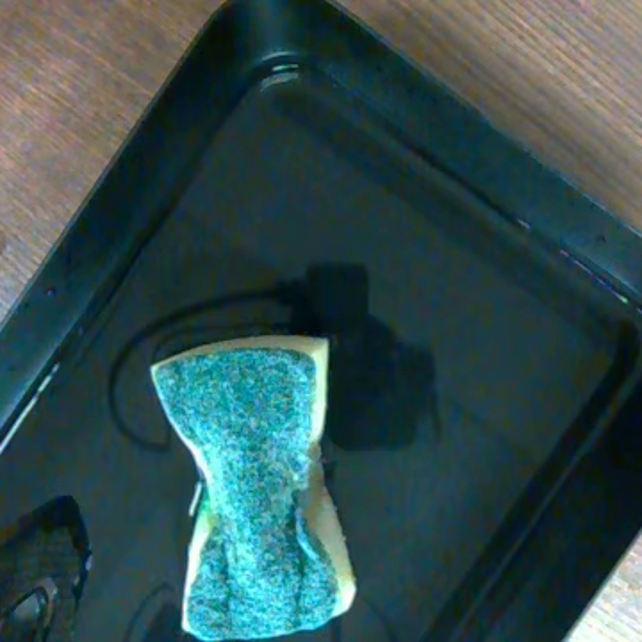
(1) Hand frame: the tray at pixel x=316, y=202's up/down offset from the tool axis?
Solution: up by 0.8 inches
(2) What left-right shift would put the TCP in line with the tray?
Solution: left by 0.8 inches
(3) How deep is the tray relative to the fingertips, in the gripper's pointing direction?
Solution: about 5.1 inches
